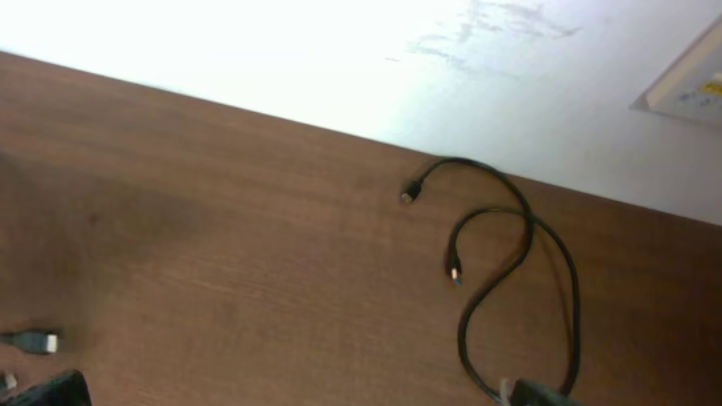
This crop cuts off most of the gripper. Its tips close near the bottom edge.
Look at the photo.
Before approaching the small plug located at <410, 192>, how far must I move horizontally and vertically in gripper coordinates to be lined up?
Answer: right 0.123 m; down 0.088 m
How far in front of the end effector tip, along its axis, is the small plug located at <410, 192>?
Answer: 0.409 m
